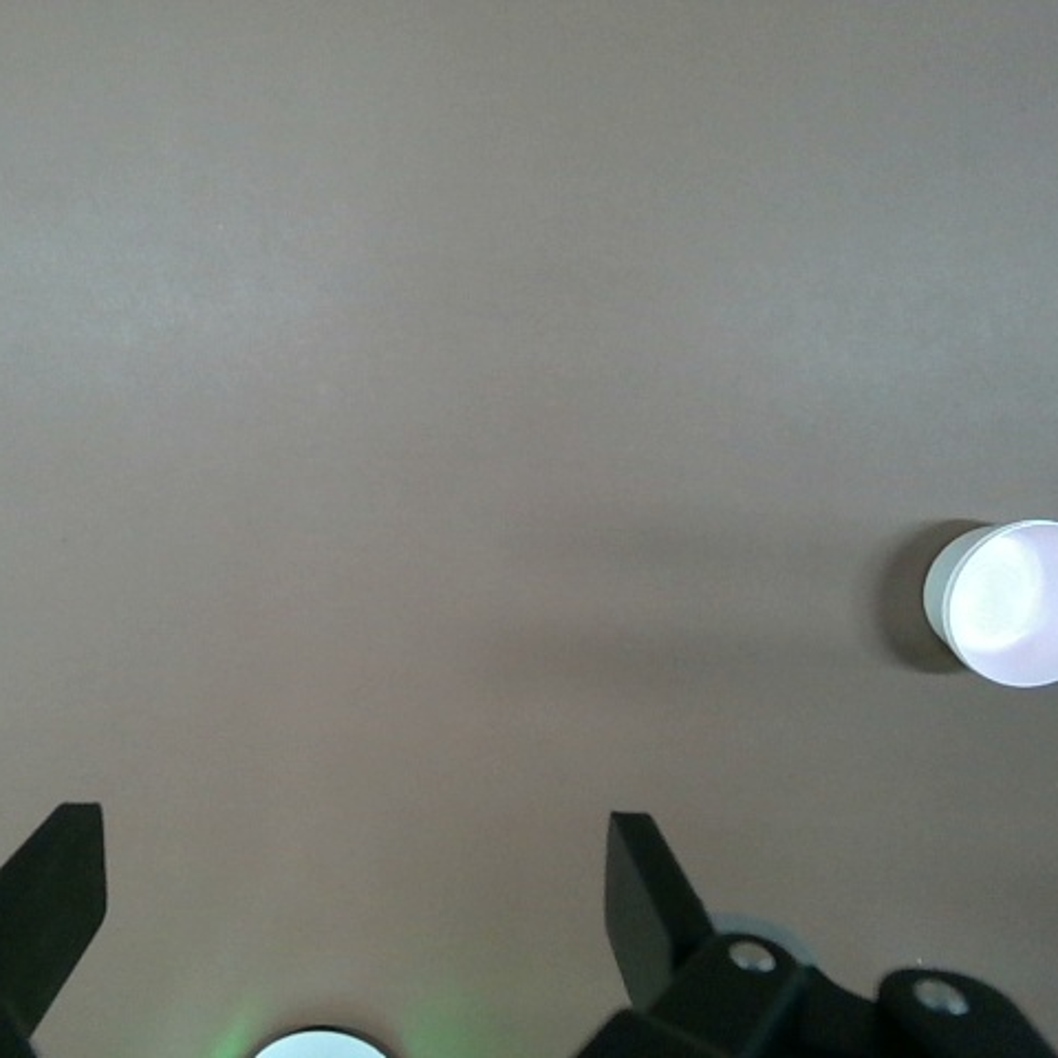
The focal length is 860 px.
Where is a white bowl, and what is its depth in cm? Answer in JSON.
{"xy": [1012, 594], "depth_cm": 61.8}
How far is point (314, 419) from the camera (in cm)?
62.7
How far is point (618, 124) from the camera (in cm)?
59.4
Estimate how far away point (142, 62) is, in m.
0.590
